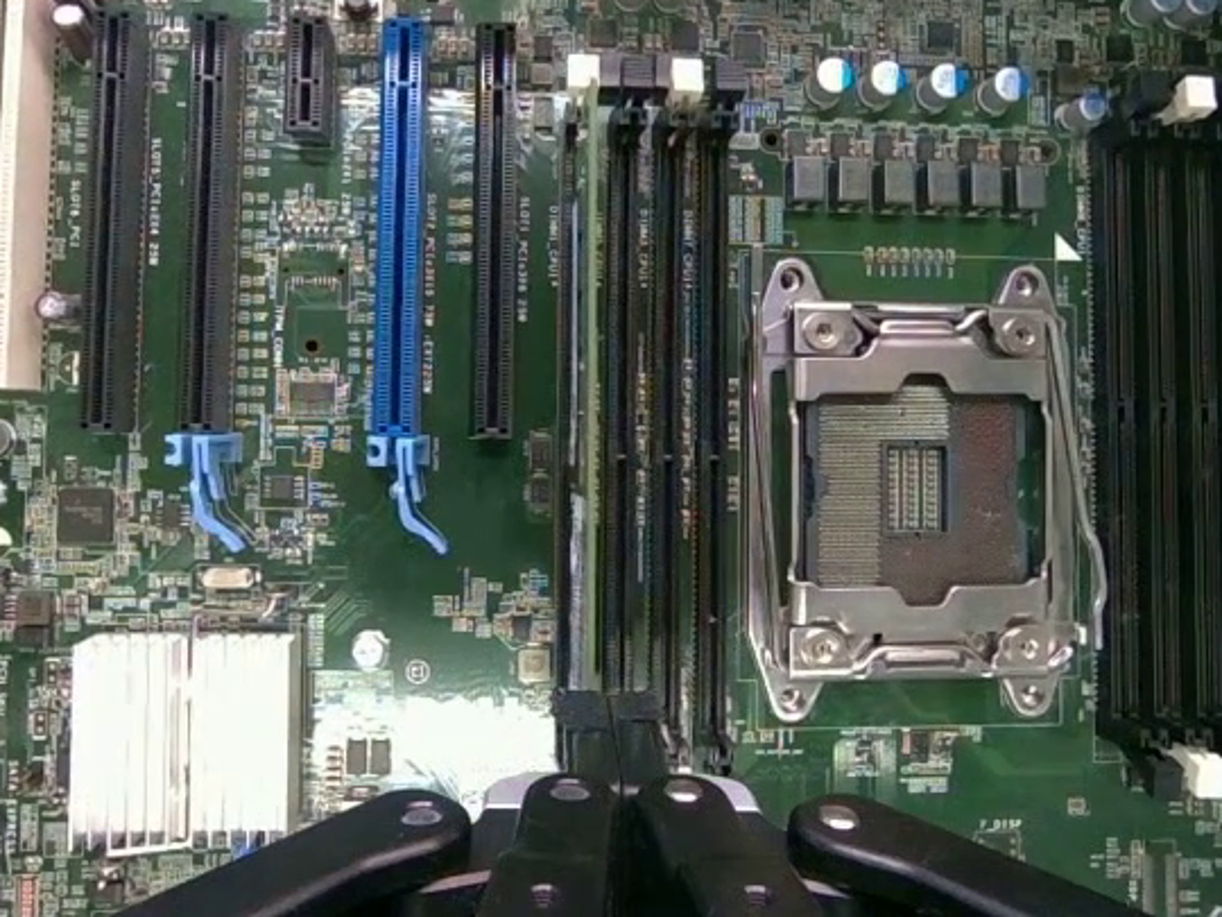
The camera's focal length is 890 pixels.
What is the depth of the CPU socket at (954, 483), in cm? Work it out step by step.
Physical span ≈ 7.8 cm
Edge pixels: (744, 487), (1081, 481)
Span in the image = √((1081 − 744)² + (487 − 481)²) = 337 px
Depth = focal length × physical span / span in the image = 890 × 7.8 / 337 = 20.6 cm
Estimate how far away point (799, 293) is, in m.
0.203
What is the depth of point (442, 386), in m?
0.198
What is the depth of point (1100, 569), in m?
0.199
